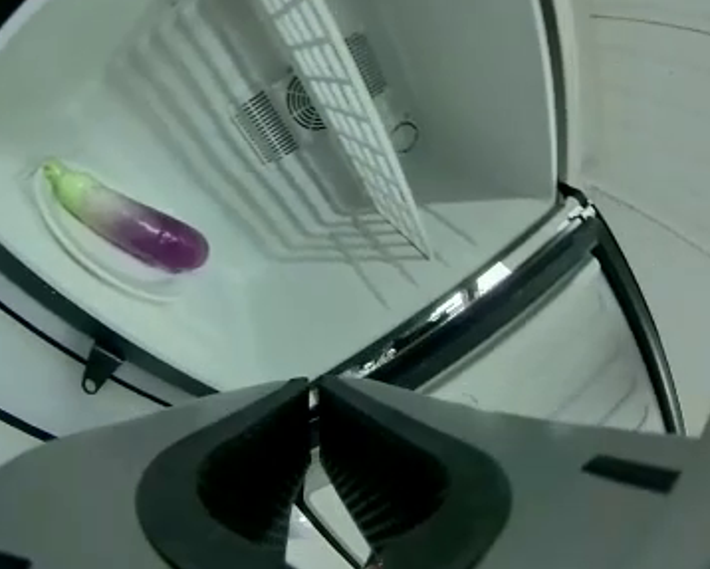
Input: The point at (x=302, y=357) is how far from the camera, in metres? Tell me briefly.
Output: Its depth is about 0.336 meters.
Input: The eggplant at pixel (x=147, y=236) is how far from the camera, in metres? Tell me briefly.
Output: Its depth is about 0.215 meters.
Input: The point at (x=110, y=254) is how far from the camera, in metres? Tell me briefly.
Output: Its depth is about 0.196 meters.
